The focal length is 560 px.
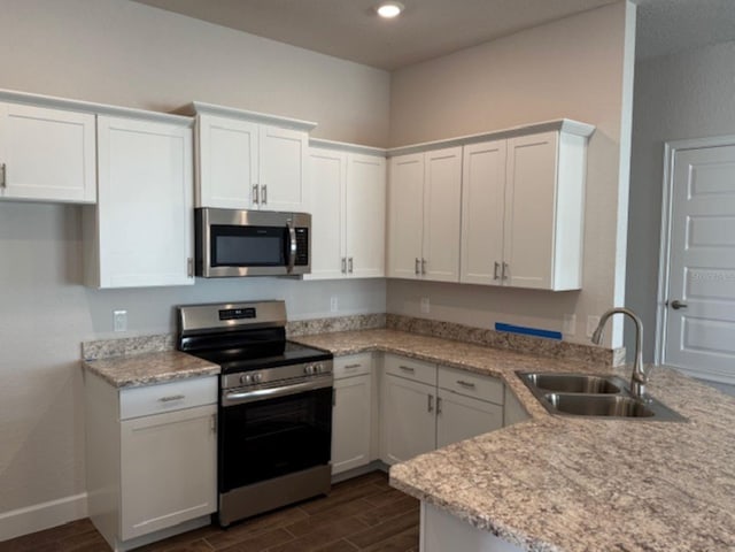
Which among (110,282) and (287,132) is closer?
(110,282)

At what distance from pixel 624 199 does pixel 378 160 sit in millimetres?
1648

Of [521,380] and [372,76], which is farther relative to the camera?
[372,76]

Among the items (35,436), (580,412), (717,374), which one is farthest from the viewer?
(717,374)

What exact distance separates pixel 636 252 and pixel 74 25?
3.95 m

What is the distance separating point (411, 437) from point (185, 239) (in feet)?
5.99

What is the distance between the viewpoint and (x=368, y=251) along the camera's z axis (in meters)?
3.97

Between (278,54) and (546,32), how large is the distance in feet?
5.65

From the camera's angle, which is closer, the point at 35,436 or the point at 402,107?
the point at 35,436

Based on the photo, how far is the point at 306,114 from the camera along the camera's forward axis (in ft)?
12.9

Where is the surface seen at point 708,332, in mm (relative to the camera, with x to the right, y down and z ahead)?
(2334, 390, 3832)

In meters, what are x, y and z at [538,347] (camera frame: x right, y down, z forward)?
(1.04, 0.44, 3.41)

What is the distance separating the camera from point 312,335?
396 centimetres

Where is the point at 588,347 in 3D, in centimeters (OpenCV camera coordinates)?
(126, 41, 319)

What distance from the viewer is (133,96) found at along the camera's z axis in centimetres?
315

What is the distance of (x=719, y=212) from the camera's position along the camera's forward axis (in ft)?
12.3

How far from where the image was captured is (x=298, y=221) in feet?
11.3

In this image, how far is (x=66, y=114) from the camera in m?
2.63

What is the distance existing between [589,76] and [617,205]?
0.75 m

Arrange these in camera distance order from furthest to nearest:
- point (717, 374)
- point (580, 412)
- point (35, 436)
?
point (717, 374) > point (35, 436) > point (580, 412)

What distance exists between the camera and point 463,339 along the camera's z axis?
3861mm

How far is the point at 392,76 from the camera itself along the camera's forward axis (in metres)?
4.40

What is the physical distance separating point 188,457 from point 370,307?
6.30 ft
